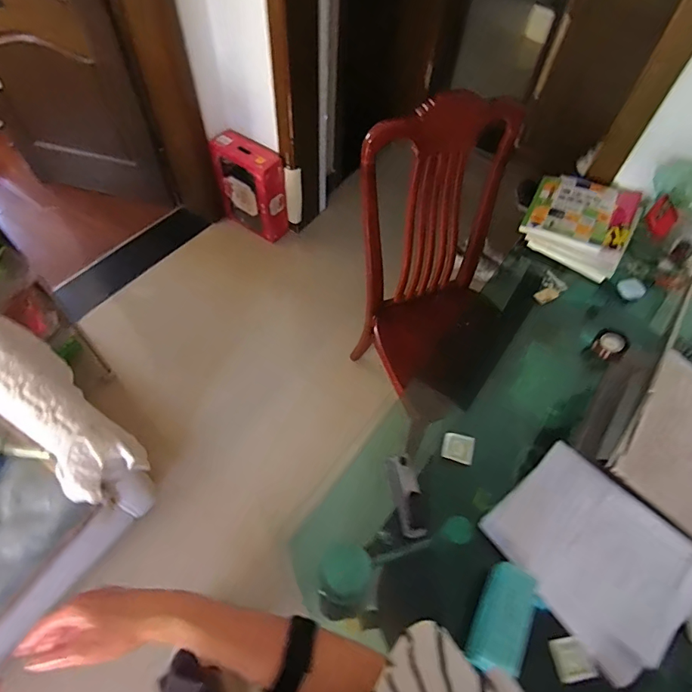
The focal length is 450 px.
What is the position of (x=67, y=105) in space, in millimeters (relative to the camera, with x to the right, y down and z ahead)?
(-1305, -1128, 2091)

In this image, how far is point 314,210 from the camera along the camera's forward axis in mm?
2221

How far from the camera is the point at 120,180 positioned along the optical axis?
7.770 ft

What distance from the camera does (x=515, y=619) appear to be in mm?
607

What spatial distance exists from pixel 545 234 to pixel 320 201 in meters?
1.435

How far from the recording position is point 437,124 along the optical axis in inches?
40.00

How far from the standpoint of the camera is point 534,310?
1.299m

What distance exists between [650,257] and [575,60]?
1.492 m

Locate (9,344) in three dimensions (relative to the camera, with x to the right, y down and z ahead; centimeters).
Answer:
(-82.1, -0.3, 108.7)

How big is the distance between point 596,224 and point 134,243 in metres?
1.935

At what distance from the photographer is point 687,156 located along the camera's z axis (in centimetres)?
102.2

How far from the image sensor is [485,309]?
142.5 cm

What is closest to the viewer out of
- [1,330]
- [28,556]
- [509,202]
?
[28,556]

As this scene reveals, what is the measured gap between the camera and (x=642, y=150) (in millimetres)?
1120

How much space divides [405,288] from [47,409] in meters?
0.997

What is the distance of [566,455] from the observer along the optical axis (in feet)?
2.552

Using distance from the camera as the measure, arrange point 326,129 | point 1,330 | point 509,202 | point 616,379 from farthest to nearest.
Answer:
point 509,202 > point 326,129 > point 1,330 > point 616,379

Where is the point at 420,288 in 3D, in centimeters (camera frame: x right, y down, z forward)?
(24.0, -18.4, 143.7)

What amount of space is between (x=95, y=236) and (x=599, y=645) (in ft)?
8.485

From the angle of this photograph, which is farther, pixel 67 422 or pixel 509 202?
pixel 509 202

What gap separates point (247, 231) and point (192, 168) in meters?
0.409

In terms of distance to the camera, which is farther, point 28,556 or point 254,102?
point 254,102

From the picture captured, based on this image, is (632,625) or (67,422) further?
(67,422)
